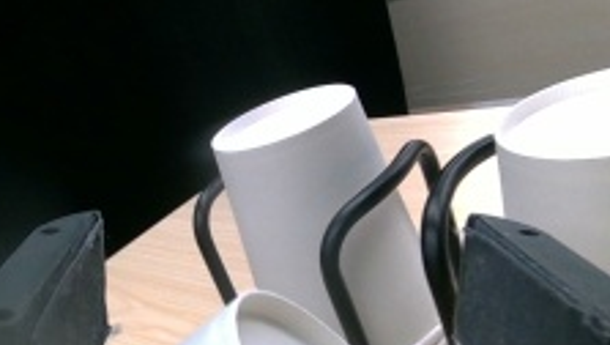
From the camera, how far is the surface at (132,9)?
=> Estimated at 143 centimetres.
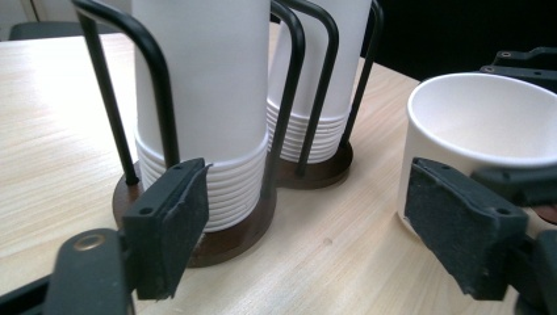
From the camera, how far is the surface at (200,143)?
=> Estimated at 13 centimetres.
